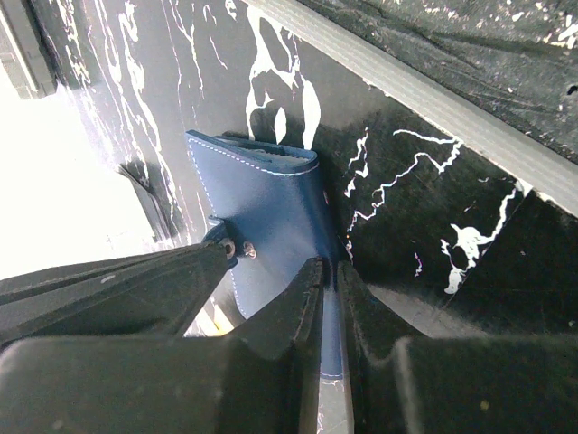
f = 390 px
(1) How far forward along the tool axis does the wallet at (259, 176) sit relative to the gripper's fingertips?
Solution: 1.6cm
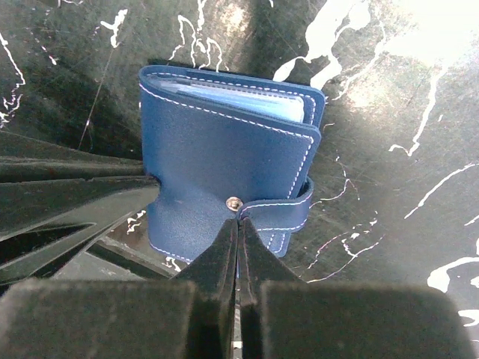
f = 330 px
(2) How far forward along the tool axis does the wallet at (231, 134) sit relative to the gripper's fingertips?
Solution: 1.8cm
